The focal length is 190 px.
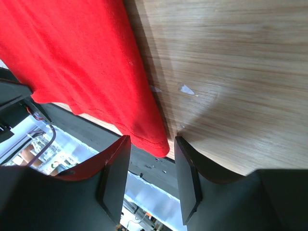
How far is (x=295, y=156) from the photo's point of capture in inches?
3.60

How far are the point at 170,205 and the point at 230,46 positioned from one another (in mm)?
263

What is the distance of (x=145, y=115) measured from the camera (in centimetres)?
12.5

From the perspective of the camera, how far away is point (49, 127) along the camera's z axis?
1.537 ft

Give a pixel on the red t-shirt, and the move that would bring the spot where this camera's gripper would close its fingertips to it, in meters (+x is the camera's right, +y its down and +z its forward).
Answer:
(82, 58), offset (-0.048, -0.058, -0.019)

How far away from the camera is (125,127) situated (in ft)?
0.542

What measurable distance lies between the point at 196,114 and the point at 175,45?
44 millimetres

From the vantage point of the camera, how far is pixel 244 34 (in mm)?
65

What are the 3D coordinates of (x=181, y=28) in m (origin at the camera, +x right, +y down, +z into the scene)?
(0.011, -0.036, 0.077)

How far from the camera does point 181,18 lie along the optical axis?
2.92 inches

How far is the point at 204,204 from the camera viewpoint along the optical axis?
6.2 cm

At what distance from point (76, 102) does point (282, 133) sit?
0.613 feet

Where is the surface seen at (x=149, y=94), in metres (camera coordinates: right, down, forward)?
(-0.003, -0.013, 0.116)

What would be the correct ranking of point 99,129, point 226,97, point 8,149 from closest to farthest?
point 226,97 → point 99,129 → point 8,149

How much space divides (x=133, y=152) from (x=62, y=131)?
0.934ft

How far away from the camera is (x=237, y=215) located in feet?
0.148

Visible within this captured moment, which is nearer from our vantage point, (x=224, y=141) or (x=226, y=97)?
(x=226, y=97)

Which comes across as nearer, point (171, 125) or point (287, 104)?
point (287, 104)
